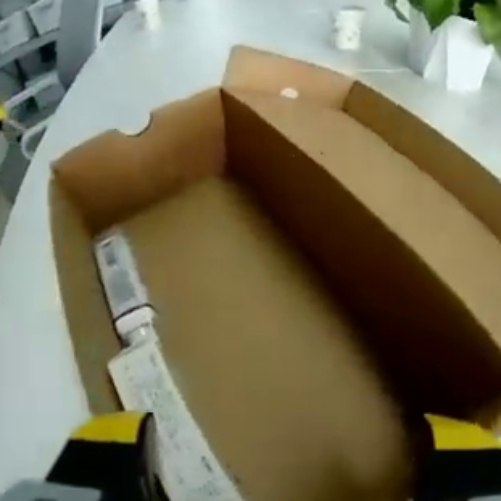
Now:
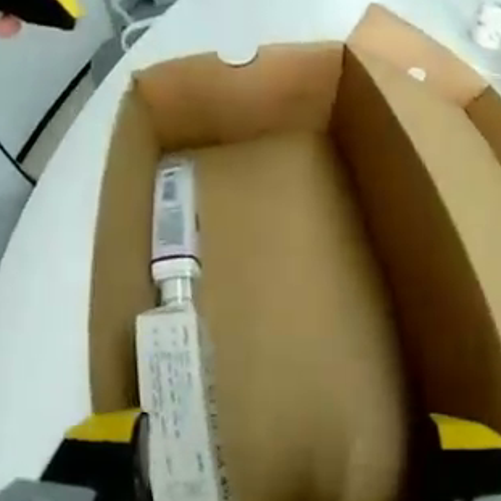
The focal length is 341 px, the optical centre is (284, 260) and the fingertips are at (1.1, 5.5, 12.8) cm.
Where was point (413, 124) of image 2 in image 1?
[300, 137]
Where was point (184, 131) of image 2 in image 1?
[107, 205]
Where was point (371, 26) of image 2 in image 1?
[238, 65]
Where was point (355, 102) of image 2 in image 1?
[244, 135]
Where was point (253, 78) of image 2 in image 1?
[154, 141]
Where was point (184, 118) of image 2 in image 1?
[104, 193]
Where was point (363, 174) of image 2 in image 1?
[270, 193]
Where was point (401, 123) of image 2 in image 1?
[290, 139]
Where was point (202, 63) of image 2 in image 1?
[106, 141]
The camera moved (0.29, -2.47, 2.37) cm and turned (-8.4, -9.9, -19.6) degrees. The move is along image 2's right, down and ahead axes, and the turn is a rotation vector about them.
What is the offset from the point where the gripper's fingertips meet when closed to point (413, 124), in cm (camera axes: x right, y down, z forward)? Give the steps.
Same point in image 1: (300, 137)
Lens distortion: too large to triangulate
Estimated depth ≈ 16.7 cm
Right of the camera ≈ 7.1 cm
Down from the camera ≈ -7.5 cm
Offset = (right, down, depth) − fingertips = (7.1, -7.5, 16.7) − (1.1, 5.5, 12.8) = (6.0, -13.0, 3.9) cm
Between the fingers? no
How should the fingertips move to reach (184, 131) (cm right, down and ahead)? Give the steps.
Same point in image 1: (107, 205)
Lens distortion: too large to triangulate
Estimated depth ≈ 24.4 cm
Right of the camera ≈ -7.8 cm
Down from the camera ≈ -10.1 cm
Offset = (right, down, depth) − fingertips = (-7.8, -10.1, 24.4) − (1.1, 5.5, 12.8) = (-8.9, -15.6, 11.6) cm
Between the fingers? no
